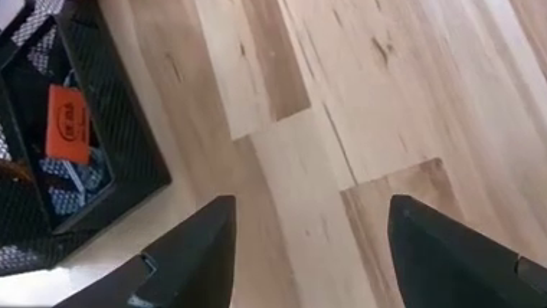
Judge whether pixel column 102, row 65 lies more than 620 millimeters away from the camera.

no

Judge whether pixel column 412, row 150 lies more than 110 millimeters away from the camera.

yes

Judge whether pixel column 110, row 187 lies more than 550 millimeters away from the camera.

no

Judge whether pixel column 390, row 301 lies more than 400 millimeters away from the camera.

no

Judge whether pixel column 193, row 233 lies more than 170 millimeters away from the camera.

no

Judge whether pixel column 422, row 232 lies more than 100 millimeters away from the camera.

no

